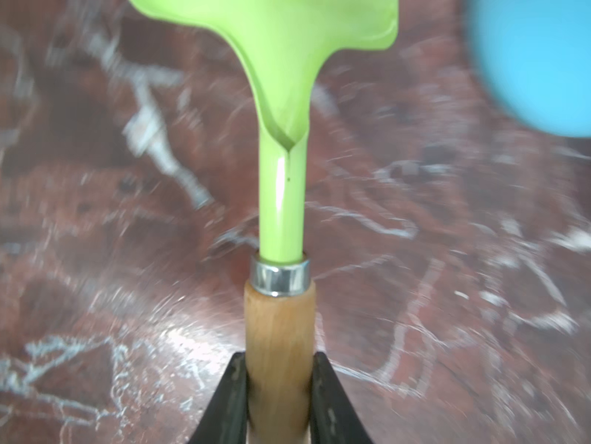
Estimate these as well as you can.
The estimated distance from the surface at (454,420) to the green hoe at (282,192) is 238 mm.
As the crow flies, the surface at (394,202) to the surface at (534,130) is 137 mm.
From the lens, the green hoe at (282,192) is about 66 mm away.
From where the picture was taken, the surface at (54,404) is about 137 mm away.
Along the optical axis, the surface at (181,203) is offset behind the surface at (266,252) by 82 mm.
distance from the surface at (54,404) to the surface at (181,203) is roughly 134 mm
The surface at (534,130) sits 216 mm from the camera.
